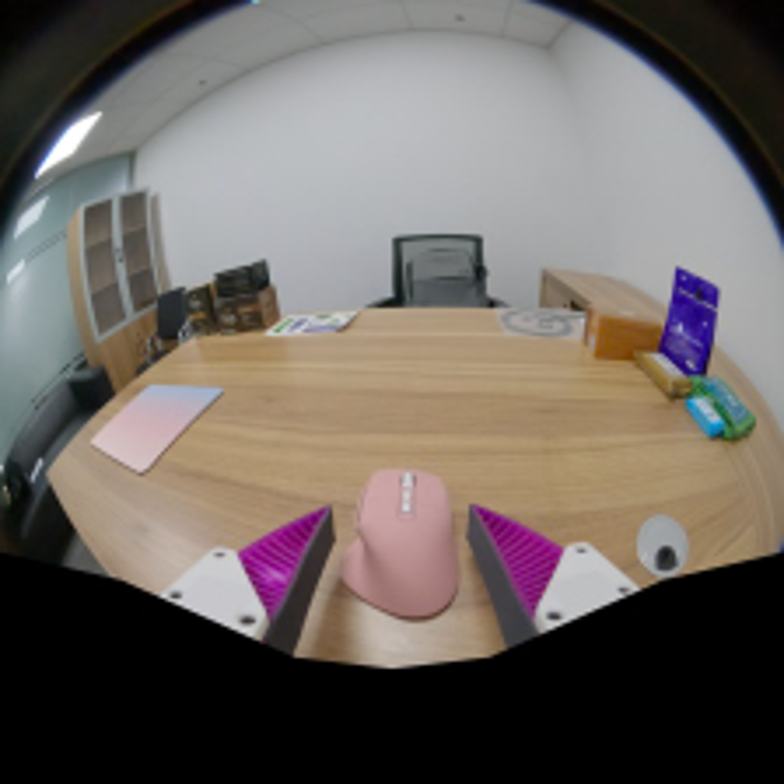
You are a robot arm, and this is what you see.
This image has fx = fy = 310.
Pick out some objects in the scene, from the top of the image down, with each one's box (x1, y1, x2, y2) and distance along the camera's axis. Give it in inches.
- black mesh office chair: [368, 234, 508, 308], 48.2 in
- brown cardboard box: [186, 284, 214, 315], 27.6 in
- black mesh office chair: [136, 287, 192, 374], 71.0 in
- brown cardboard box: [584, 308, 662, 360], 16.3 in
- pink mouse pad: [91, 385, 224, 472], 15.6 in
- pink computer mouse: [343, 469, 458, 616], 6.6 in

